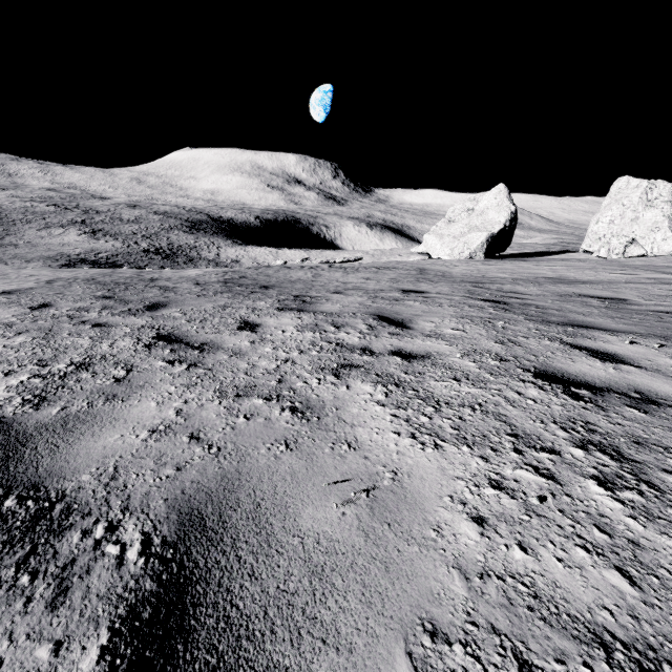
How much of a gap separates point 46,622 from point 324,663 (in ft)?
2.97

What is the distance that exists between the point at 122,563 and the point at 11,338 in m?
4.13

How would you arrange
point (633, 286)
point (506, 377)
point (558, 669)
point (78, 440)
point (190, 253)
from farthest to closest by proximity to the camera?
point (190, 253), point (633, 286), point (506, 377), point (78, 440), point (558, 669)

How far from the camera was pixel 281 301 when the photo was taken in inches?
266

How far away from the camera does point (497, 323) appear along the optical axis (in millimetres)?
4426

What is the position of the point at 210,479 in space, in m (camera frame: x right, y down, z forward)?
(-0.64, 0.73, 1.72)

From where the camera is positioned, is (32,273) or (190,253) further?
(190,253)

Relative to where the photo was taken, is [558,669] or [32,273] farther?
[32,273]

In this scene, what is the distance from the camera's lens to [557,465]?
1.82m

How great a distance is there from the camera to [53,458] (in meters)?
1.85

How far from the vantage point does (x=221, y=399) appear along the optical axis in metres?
2.56

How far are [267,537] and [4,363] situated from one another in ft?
11.1

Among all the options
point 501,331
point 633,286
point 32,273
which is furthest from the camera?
point 32,273

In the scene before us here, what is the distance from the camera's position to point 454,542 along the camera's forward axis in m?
1.39

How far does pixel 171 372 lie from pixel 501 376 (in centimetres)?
292

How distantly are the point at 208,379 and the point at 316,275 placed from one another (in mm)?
11339

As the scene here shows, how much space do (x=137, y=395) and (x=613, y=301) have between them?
28.3ft

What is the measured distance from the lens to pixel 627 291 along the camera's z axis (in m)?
8.01

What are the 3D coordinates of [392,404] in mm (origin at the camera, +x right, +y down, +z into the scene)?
(414, 507, 2479)

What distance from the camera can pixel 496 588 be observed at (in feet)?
3.96

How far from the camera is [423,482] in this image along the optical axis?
67.7 inches

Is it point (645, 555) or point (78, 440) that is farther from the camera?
point (78, 440)

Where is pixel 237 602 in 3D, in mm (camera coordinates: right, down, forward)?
(-335, 907, 1146)
